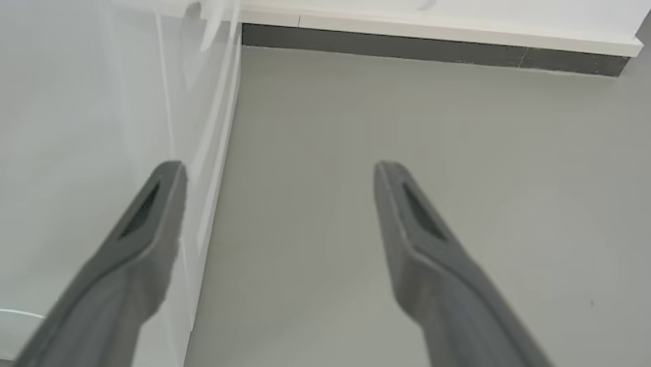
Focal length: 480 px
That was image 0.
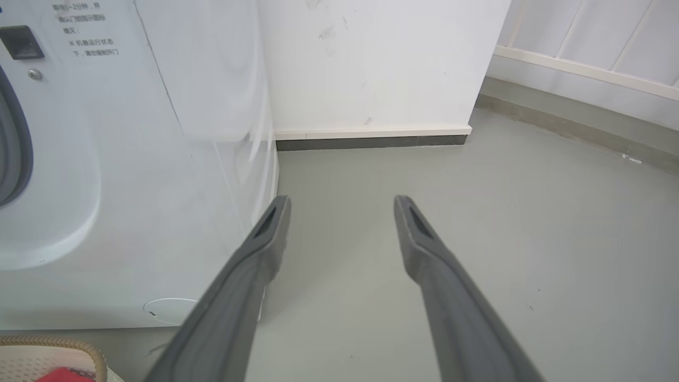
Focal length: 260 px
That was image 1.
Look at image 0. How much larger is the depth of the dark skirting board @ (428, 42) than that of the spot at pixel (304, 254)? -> ~0.279 m
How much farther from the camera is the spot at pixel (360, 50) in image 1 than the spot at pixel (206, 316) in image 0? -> 0.247 m
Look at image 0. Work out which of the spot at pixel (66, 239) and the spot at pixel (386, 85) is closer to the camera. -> the spot at pixel (66, 239)
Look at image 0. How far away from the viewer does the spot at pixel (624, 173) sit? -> ~0.728 m
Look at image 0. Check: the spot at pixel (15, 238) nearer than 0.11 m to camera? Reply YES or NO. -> NO
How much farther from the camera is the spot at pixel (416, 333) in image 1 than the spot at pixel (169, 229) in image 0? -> 0.390 m
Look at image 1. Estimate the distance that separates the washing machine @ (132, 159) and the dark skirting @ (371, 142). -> ~0.789 m
